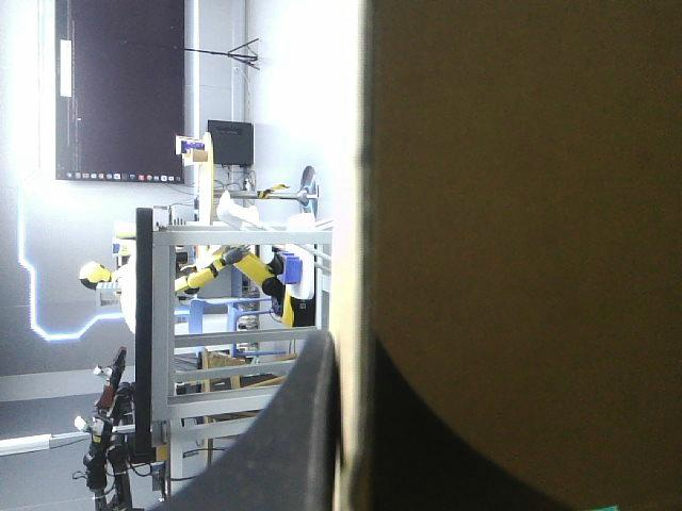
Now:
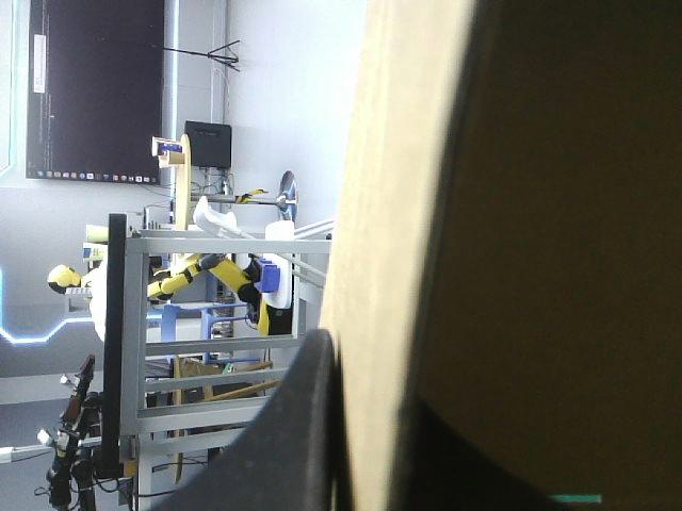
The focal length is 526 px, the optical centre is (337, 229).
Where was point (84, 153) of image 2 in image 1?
[111, 154]
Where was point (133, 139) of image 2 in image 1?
[158, 139]
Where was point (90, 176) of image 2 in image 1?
[116, 176]
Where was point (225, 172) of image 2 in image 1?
[247, 170]
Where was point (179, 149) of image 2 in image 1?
[202, 147]
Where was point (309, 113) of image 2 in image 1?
[328, 107]
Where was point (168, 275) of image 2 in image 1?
[194, 270]
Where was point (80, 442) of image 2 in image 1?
[114, 428]
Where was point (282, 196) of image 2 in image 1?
[303, 191]
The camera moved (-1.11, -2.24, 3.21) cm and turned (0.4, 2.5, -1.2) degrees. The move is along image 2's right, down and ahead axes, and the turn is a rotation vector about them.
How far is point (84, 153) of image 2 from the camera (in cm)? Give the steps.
Same point in image 1: (111, 154)
Lens distortion: small
With the camera's turn undone = (111, 154) rotated by (-0.4, -2.5, 1.2) degrees = (85, 151)
Parallax in y = 151 - 153 = -2 px, too small to triangulate
Depth ~ 591.2 cm
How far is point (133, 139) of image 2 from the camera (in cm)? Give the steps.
Same point in image 1: (158, 139)
Lens distortion: small
With the camera's turn undone = (158, 139) rotated by (-0.4, -2.5, 1.2) degrees = (134, 137)
Parallax in y = 137 - 139 = -2 px, too small to triangulate
Depth ~ 609.4 cm
